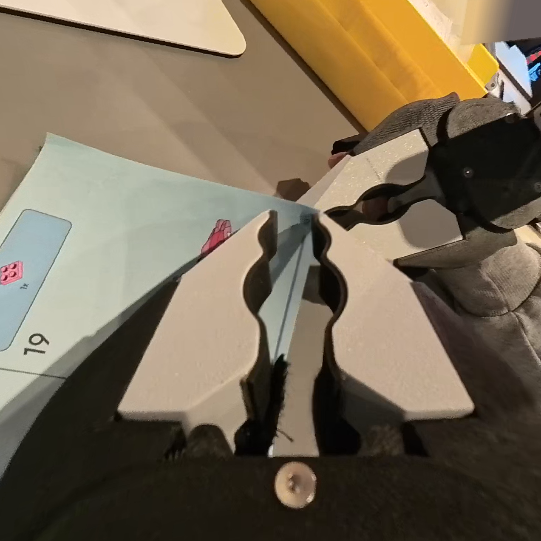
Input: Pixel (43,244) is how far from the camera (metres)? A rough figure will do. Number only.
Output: 0.14
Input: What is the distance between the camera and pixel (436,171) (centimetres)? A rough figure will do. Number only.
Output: 18
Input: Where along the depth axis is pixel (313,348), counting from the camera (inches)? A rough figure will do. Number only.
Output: 7
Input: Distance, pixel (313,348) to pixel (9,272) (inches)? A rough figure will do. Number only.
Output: 5
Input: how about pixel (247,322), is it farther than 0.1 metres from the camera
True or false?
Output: false
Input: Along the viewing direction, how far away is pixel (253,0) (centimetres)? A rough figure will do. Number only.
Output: 33
